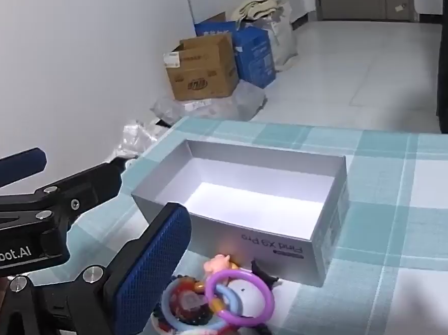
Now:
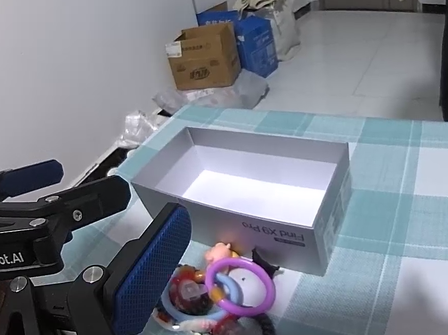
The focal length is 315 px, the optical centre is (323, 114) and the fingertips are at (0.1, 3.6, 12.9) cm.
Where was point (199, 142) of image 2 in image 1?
[198, 155]
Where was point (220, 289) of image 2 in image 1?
[220, 299]
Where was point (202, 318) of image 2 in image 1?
[202, 328]
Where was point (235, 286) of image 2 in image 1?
[235, 297]
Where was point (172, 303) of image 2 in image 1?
[172, 313]
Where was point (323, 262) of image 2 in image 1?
[321, 273]
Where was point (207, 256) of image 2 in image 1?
[207, 267]
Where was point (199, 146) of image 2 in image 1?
[198, 158]
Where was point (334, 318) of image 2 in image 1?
[332, 328]
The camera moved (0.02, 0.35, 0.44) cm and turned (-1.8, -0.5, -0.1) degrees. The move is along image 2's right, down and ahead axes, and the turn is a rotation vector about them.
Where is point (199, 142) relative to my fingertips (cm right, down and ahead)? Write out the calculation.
Same point in image 1: (198, 155)
Lens distortion: small
Corrected for the turn = (198, 155) rotated by (1.8, 0.5, 0.1) degrees = (202, 145)
Parallax in x = 202 − 199 = 3 px, too small to triangulate
Estimated depth ≈ 32.4 cm
Right of the camera ≈ -13.6 cm
Down from the camera ≈ 3.1 cm
Offset = (right, down, depth) − fingertips = (-13.6, 3.1, 32.4) − (0.1, 3.6, 12.9) = (-13.7, -0.5, 19.5) cm
Is that point where the fingertips would close? no
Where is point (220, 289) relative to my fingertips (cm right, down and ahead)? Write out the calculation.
Same point in image 1: (220, 299)
Lens distortion: too large to triangulate
Estimated depth ≈ 20.4 cm
Right of the camera ≈ -7.9 cm
Down from the camera ≈ 13.4 cm
Offset = (right, down, depth) − fingertips = (-7.9, 13.4, 20.4) − (0.1, 3.6, 12.9) = (-8.0, 9.8, 7.5) cm
Is that point where the fingertips would close? no
